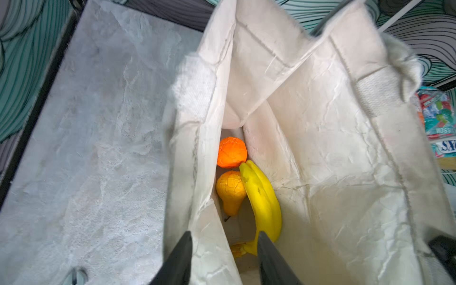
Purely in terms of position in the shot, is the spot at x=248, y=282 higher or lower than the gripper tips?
lower
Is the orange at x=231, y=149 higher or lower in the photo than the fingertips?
higher
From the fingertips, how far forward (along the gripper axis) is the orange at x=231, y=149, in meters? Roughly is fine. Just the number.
0.23
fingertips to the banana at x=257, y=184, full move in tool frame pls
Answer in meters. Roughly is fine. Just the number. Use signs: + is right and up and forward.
[+0.06, -0.10, +0.16]
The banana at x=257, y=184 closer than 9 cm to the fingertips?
no
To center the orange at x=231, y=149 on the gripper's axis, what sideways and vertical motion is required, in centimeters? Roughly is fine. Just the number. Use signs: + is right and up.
[+2, -7]
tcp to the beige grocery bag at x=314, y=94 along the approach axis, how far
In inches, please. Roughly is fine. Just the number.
5
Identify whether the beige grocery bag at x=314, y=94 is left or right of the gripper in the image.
right
